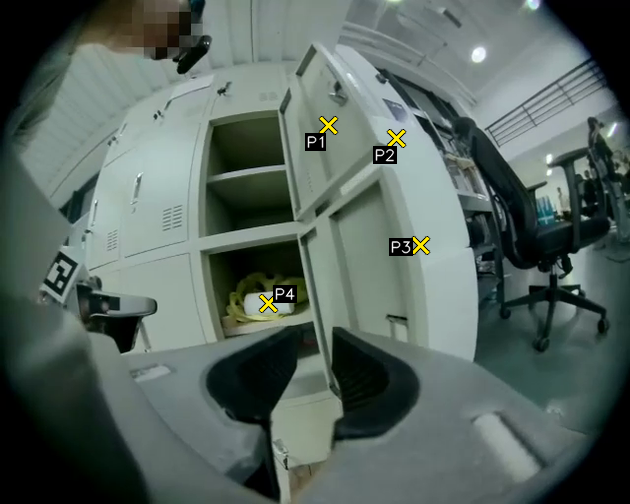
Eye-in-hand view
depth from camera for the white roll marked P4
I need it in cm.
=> Along the camera's viewing axis, the white roll marked P4 is 38.3 centimeters out.
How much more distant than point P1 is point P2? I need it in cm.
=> Depth-wise, point P2 exceeds point P1 by 16.7 centimeters.
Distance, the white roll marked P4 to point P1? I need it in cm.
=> The distance separating the white roll marked P4 and point P1 is roughly 43.2 centimeters.
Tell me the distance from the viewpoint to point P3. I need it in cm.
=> Measured from the camera, point P3 is 35.1 centimeters away.
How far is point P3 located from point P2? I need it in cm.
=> The distance of point P3 from point P2 is about 36.1 centimeters.
